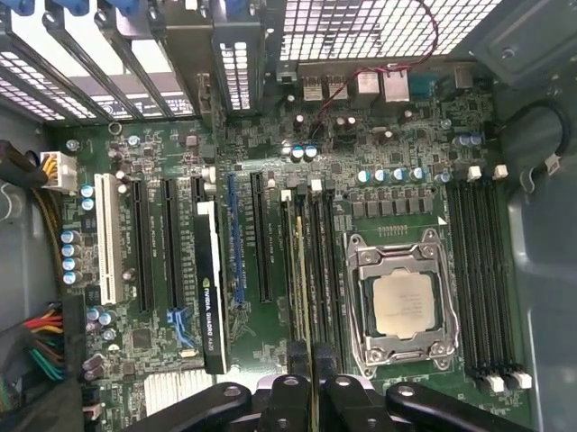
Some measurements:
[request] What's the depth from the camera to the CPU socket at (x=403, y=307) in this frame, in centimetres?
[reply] ~25.0 cm
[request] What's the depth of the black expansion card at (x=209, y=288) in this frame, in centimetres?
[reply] ~18.0 cm
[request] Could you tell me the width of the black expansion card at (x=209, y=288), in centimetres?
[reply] ~1.4 cm
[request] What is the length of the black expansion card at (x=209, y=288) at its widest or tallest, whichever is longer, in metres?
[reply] ~0.089 m
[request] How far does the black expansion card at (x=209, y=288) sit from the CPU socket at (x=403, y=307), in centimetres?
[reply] ~14.2 cm
